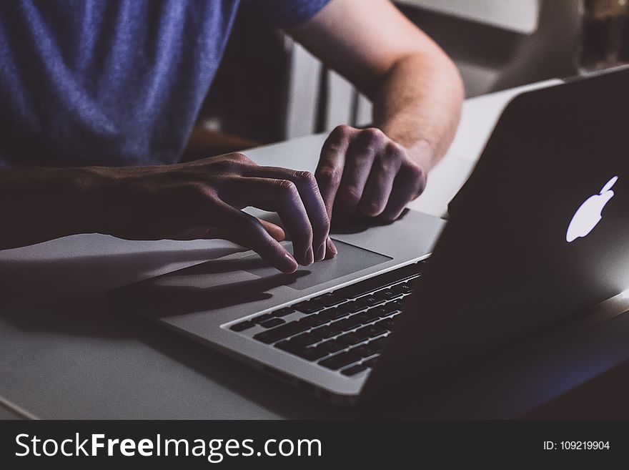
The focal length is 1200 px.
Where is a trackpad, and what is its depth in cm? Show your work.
Position in the image: (327, 267)
Endpoints: (245, 270), (392, 258)
Size in the image = sqrt((392 - 245)**2 + (270 - 258)**2) = 147 px
Physical size ~ 14.6 cm
Distance = focal length * physical size / size in the image = 1200 * 14.6 / 147 = 119.2 cm
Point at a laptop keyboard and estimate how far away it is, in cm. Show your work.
Position in the image: (339, 322)
Endpoints: (231, 329), (420, 275)
Size in the image = sqrt((420 - 231)**2 + (329 - 275)**2) = 197 px
Physical size ~ 16.9 cm
Distance = focal length * physical size / size in the image = 1200 * 16.9 / 197 = 102.9 cm
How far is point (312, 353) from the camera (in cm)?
98.5
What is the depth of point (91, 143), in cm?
173.3
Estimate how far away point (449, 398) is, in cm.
97.8
